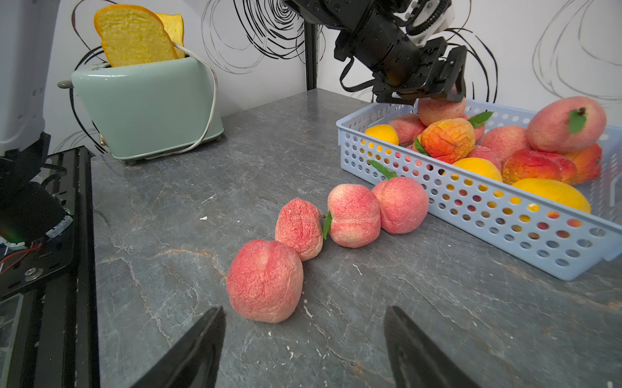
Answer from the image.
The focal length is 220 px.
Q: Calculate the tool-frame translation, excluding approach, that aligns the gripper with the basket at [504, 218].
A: right 0.223 m, down 0.045 m
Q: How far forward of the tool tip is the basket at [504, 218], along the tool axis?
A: 0.145 m
